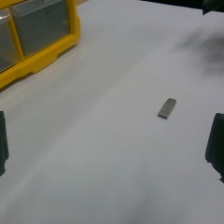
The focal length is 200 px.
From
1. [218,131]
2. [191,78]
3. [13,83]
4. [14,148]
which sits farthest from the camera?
[191,78]

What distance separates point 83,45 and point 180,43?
0.190 m

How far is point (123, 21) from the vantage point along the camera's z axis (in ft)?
1.597

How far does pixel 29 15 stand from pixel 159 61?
0.733 ft

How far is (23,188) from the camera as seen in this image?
18.9 centimetres

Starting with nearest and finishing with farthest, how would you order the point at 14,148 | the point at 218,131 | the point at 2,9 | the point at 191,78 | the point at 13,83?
the point at 218,131, the point at 14,148, the point at 2,9, the point at 13,83, the point at 191,78

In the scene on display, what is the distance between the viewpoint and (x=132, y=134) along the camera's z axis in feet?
0.804

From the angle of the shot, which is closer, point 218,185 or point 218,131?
point 218,131

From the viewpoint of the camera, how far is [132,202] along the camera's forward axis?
0.615 ft

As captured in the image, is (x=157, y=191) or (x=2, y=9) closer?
(x=157, y=191)

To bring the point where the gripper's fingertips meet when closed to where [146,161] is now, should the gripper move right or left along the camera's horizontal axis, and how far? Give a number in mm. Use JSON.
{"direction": "right", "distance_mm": 40}

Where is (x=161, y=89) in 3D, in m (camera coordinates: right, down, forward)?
(0.072, -0.033, 0.308)

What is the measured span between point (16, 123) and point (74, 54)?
0.607ft

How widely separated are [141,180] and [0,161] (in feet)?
0.507

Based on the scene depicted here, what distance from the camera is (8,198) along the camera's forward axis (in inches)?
7.15

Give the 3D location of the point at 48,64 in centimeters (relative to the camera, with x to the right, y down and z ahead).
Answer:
(-11.1, -8.4, 34.5)

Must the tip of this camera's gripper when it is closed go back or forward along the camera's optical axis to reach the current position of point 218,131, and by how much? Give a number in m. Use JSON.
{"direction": "back", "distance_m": 0.028}

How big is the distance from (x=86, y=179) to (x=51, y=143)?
0.062 meters

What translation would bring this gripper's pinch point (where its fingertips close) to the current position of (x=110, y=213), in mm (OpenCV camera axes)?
(3, 82, 66)

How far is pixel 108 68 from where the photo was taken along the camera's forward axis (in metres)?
0.344

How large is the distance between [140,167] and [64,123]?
0.106m

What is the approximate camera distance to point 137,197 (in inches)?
7.53

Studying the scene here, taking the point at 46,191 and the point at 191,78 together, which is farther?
the point at 191,78

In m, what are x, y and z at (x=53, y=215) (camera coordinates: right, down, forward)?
(-0.052, 0.092, 0.174)

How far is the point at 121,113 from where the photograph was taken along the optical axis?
0.269 metres

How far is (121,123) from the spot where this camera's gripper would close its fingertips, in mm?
143

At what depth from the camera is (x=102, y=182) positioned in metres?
0.199
